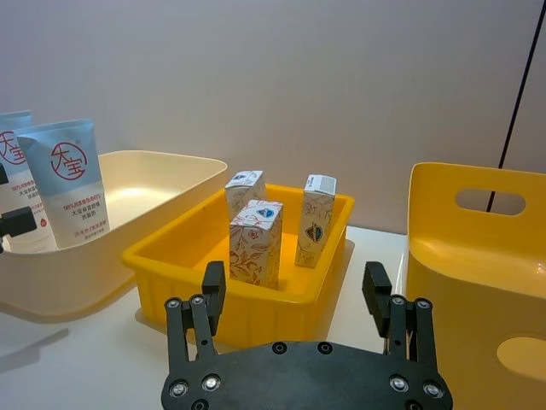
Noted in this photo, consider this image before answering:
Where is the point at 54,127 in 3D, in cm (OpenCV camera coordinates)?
(-21.2, -7.4, 31.9)

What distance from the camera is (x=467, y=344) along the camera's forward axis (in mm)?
208

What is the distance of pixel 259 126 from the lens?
53.2 centimetres

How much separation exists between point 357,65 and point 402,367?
1.393 feet

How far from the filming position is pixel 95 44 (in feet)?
1.929

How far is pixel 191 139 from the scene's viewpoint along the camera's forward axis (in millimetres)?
587

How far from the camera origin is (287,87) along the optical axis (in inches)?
19.49

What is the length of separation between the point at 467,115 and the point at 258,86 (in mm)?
291

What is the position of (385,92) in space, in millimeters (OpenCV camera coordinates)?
(149, -152, 451)

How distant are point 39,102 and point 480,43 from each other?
0.794 metres

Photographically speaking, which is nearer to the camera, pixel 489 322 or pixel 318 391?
pixel 318 391

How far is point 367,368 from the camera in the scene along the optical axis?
0.362 ft

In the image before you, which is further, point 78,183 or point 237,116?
point 237,116

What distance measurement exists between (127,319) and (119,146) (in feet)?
1.411

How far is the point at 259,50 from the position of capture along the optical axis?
0.490 metres

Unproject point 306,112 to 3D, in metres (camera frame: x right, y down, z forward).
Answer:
(0.048, -0.138, 0.498)

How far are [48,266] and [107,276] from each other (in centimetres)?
5.7

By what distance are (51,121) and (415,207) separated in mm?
723

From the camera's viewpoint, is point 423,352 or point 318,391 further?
point 423,352

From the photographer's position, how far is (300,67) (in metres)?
0.478

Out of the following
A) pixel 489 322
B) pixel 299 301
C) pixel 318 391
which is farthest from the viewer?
pixel 299 301

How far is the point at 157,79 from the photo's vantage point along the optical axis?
0.567m

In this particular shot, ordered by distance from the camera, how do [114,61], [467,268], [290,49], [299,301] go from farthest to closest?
[114,61] → [290,49] → [467,268] → [299,301]
